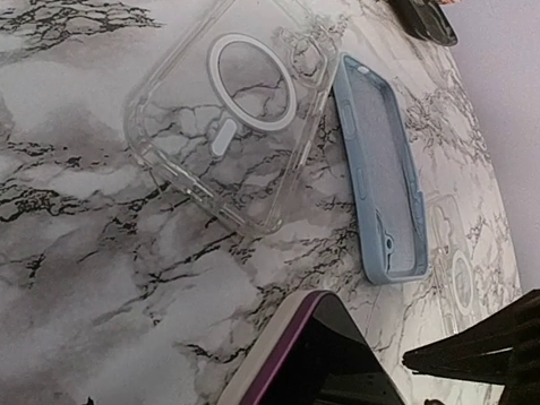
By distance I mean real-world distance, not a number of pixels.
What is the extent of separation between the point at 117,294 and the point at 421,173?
0.267 meters

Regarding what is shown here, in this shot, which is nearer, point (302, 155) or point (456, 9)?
point (302, 155)

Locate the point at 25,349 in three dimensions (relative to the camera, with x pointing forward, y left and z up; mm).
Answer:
(88, 70, -41)

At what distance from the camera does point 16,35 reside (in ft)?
0.348

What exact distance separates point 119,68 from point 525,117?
663 millimetres

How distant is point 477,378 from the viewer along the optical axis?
0.162 m

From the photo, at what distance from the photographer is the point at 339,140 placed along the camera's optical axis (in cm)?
22.4

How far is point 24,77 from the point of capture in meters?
0.106

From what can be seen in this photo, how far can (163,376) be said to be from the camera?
0.115m

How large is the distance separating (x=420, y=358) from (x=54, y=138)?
18.3 cm

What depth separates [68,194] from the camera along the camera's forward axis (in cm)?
10.9

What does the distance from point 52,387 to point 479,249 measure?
41.9cm

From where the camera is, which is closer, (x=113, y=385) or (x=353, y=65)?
(x=113, y=385)

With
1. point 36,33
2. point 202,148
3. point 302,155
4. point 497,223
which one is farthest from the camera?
point 497,223

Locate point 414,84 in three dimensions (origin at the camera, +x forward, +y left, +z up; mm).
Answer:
(359, -147, 122)

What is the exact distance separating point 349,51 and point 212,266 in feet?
0.683

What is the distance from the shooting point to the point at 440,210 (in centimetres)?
31.7

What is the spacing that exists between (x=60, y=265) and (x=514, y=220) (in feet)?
2.312

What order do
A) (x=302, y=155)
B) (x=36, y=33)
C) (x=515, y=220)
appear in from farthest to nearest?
(x=515, y=220) → (x=302, y=155) → (x=36, y=33)

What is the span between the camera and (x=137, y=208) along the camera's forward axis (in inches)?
4.93

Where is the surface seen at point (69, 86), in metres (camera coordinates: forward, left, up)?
(0.117, 0.069, 0.042)

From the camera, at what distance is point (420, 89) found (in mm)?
367

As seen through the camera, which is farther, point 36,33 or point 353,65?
point 353,65
